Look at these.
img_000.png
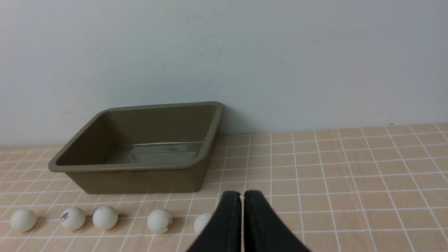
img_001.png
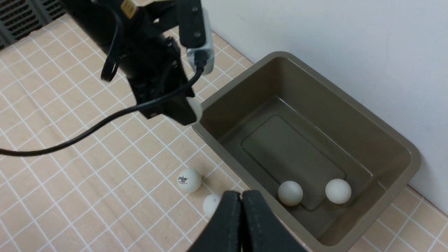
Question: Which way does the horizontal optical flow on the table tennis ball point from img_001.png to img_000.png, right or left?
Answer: left

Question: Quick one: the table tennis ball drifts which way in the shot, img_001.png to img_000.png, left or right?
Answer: left

